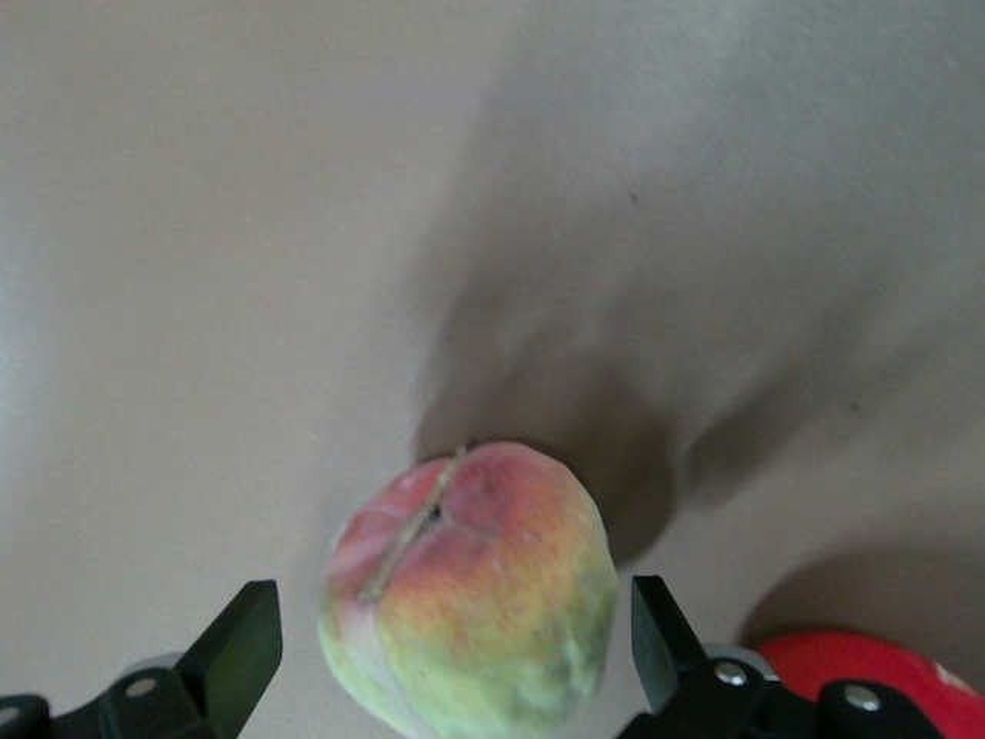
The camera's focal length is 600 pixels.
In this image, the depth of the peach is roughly 5 in.
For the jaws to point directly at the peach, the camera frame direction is up.
